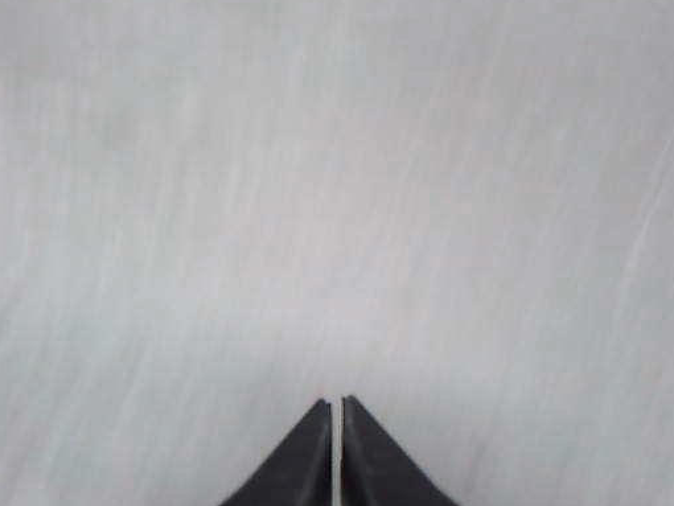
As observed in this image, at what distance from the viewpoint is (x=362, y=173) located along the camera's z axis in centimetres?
44.1

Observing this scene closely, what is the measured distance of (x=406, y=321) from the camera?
0.364 metres

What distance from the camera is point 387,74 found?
518mm

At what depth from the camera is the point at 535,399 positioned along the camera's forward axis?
0.337 metres

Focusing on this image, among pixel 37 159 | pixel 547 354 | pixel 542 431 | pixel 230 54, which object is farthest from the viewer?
pixel 230 54

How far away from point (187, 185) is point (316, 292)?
126mm

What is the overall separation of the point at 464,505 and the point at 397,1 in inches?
18.40

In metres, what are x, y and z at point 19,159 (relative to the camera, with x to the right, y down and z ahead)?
(-0.223, -0.066, 0.424)

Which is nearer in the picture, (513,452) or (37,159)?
(513,452)

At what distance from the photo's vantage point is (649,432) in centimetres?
33.0

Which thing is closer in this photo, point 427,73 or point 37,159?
point 37,159

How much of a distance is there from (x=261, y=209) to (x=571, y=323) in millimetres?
215

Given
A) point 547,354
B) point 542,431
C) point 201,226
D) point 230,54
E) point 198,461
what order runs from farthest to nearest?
1. point 230,54
2. point 201,226
3. point 547,354
4. point 542,431
5. point 198,461

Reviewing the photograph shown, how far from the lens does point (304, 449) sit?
99mm

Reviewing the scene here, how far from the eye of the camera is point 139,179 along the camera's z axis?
0.421 metres

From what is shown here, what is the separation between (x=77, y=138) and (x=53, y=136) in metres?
0.017

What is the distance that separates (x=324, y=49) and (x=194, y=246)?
240 mm

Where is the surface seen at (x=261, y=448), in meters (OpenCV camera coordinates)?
(-0.040, 0.102, 0.309)

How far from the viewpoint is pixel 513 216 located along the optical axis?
42.5 cm

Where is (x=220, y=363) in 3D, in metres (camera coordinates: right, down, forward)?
(-0.066, 0.063, 0.337)

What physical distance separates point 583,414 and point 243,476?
0.190m

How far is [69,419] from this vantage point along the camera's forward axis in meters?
0.311

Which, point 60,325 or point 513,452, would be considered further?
point 60,325
